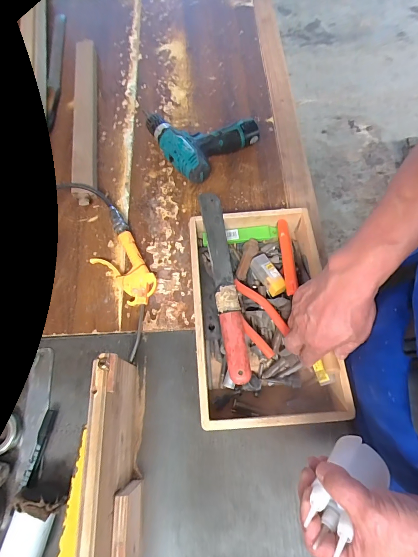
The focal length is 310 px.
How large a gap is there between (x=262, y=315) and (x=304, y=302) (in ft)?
0.358

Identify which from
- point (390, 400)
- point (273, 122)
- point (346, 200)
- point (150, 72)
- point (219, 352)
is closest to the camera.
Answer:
point (390, 400)

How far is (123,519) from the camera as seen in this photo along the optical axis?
348mm

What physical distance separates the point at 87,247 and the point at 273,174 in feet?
1.313

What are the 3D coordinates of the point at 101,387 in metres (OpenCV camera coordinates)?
(-0.122, 0.124, 0.350)

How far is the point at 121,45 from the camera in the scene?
83.4 cm

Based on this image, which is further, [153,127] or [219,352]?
[153,127]

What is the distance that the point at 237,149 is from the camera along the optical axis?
665 millimetres

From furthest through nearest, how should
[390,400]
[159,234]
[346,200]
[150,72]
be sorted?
[346,200] > [150,72] > [159,234] > [390,400]

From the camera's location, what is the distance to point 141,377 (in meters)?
0.485

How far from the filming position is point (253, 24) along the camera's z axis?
2.968 ft

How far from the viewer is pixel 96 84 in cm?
77.5

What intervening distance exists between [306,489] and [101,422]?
0.224 meters

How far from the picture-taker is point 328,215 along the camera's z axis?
1.660 metres

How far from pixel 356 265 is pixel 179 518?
16.17 inches

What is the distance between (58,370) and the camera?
491 millimetres

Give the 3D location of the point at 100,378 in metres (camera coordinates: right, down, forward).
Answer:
(-0.124, 0.114, 0.354)

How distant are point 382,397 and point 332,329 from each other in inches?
3.34

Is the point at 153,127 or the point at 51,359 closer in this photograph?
the point at 51,359

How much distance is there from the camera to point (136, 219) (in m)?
0.609

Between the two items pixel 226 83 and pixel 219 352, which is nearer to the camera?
pixel 219 352

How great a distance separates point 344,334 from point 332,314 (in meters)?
0.028

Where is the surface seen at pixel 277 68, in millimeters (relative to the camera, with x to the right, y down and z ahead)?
(173, -534, 790)
